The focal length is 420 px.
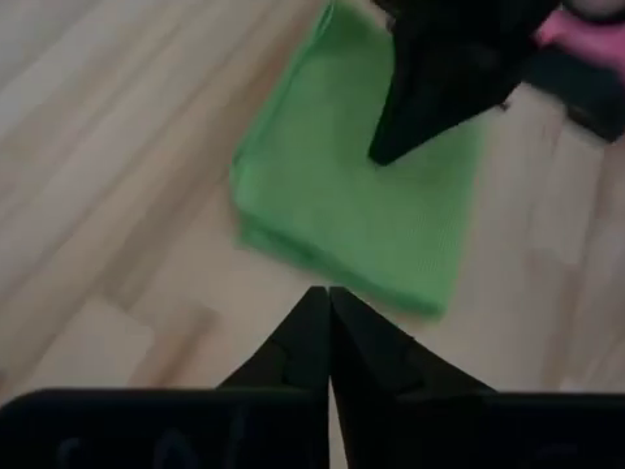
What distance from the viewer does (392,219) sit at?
271 mm

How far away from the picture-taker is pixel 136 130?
250mm

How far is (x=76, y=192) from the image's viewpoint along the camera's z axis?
228mm

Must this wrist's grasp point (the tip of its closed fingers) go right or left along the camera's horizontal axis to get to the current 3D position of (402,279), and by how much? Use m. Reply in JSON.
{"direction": "right", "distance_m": 0.049}

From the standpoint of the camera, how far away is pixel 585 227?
0.328 m

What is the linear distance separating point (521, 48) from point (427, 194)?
10.8 cm

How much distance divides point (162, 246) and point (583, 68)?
234 millimetres

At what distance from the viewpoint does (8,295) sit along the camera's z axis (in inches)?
7.95

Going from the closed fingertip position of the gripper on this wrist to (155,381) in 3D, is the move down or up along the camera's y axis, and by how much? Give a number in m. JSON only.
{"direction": "down", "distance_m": 0.053}

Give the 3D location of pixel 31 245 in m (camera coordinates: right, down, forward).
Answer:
(-0.146, 0.006, 0.212)

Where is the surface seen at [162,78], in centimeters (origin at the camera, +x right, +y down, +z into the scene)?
(-9.7, -10.0, 26.7)

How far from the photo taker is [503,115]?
34.7 cm

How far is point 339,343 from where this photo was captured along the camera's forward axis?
0.085 metres

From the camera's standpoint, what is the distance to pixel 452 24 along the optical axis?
0.207 meters

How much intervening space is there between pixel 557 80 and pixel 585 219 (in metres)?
0.162

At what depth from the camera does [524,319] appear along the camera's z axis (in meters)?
0.282

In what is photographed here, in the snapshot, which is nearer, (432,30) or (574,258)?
(432,30)

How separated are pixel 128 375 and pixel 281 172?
0.141 metres

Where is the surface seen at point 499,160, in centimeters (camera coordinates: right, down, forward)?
(14.2, -5.6, 32.7)

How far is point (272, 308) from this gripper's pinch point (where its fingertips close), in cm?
13.1

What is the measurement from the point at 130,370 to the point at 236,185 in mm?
115

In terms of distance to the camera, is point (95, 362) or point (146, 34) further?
point (146, 34)

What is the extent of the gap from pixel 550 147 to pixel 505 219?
3.53 inches

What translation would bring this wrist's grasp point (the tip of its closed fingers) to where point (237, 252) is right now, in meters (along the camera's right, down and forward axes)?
(-0.049, -0.010, 0.133)
